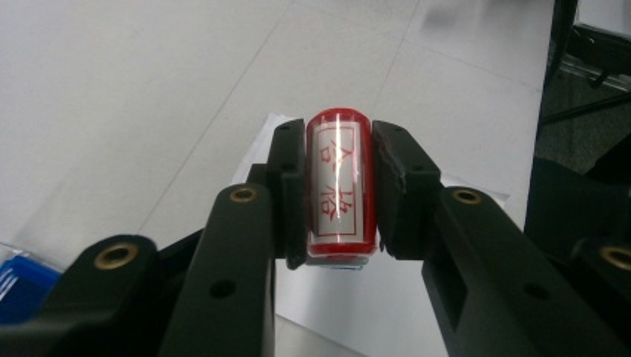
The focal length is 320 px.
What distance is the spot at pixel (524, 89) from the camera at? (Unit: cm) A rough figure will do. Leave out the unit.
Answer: 23
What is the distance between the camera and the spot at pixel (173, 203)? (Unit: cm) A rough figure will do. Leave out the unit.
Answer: 18
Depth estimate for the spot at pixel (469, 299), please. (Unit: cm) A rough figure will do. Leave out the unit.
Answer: 6
